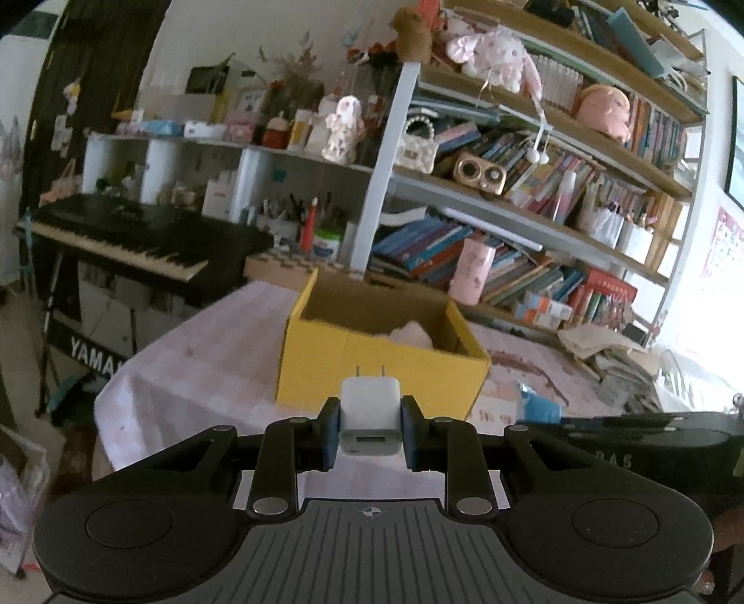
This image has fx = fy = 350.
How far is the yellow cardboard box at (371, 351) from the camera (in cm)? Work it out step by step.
True size: about 23.6 cm
Edges: (285, 333), (485, 376)
Size in the image = sqrt((485 - 285)^2 + (376 - 333)^2) = 205 px
Distance = focal length * true size / size in the image = 350 * 23.6 / 205 = 40.3 cm
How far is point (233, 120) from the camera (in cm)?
86.6
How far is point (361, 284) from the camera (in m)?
0.568
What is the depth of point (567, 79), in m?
0.727
